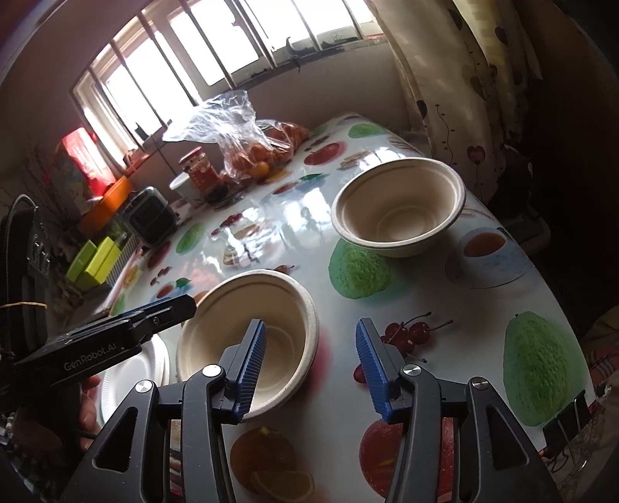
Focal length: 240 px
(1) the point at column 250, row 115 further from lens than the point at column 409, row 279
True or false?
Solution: True
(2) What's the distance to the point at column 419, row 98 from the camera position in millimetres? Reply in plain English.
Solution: I'd estimate 370 millimetres.
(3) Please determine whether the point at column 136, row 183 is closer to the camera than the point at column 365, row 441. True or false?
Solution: False
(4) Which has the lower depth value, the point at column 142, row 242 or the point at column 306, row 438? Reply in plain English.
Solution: The point at column 306, row 438 is closer to the camera.
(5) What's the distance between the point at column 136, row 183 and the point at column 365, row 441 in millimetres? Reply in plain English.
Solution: It's about 1020 millimetres.
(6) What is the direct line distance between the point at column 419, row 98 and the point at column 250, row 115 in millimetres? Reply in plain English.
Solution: The distance is about 395 millimetres.
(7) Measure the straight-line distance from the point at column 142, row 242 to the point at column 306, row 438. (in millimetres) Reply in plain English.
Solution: 584 millimetres or so.
